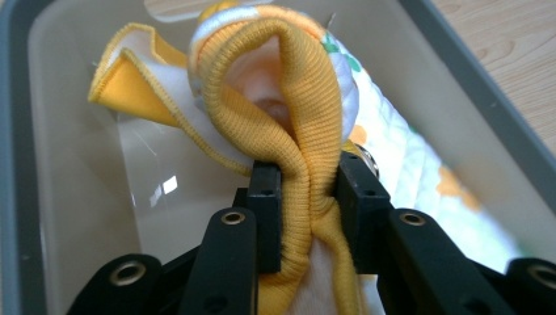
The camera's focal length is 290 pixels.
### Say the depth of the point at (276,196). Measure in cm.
The point at (276,196) sits 7.5 centimeters from the camera.

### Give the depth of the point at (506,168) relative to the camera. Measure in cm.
The distance between the lens and the point at (506,168) is 12.8 centimeters.

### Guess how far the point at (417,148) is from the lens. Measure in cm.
The distance between the lens and the point at (417,148) is 16.5 centimeters.

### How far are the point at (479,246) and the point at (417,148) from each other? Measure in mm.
The straight-line distance between the point at (479,246) and the point at (417,148) is 58 millimeters.

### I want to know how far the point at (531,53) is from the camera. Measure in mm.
Looking through the camera, the point at (531,53) is about 265 millimeters away.

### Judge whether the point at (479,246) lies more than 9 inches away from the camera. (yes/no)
No.

